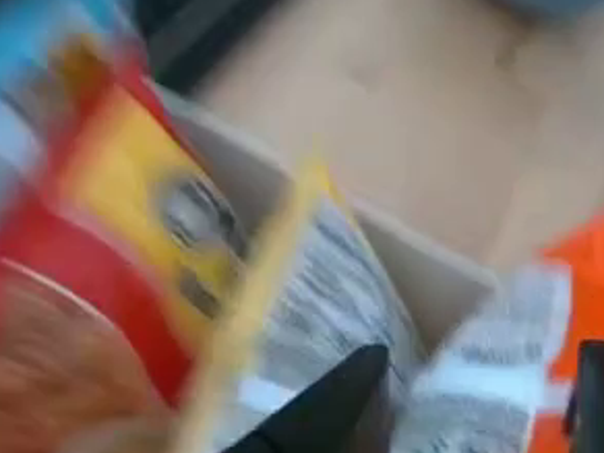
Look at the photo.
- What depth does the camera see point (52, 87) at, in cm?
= 17.2
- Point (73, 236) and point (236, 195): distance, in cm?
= 6.8
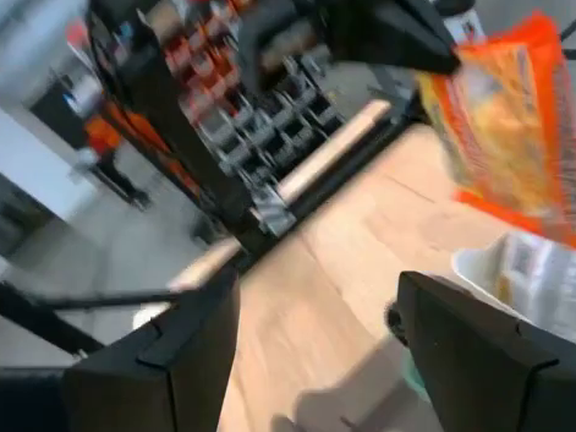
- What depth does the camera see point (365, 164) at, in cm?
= 73.5
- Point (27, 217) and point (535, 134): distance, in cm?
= 580.3
